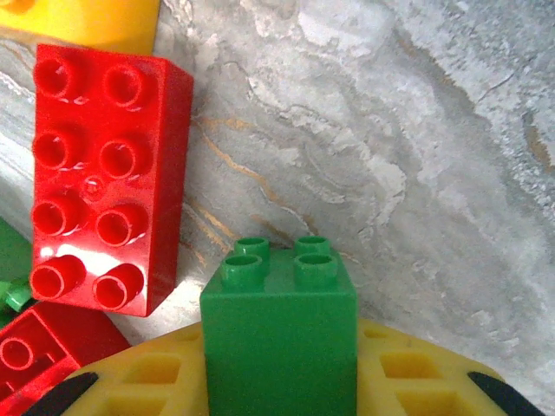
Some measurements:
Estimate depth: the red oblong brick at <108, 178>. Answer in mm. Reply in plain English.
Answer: Seen from the camera, the red oblong brick at <108, 178> lies at a depth of 81 millimeters.
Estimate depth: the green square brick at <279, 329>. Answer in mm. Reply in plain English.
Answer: Seen from the camera, the green square brick at <279, 329> lies at a depth of 66 millimeters.
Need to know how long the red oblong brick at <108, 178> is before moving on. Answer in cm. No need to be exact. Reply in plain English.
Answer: The span of the red oblong brick at <108, 178> along its longest direction is 6 centimeters.
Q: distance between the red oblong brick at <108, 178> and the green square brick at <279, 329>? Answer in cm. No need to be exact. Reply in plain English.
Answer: The green square brick at <279, 329> lies at a distance from the red oblong brick at <108, 178> of about 5 centimeters.
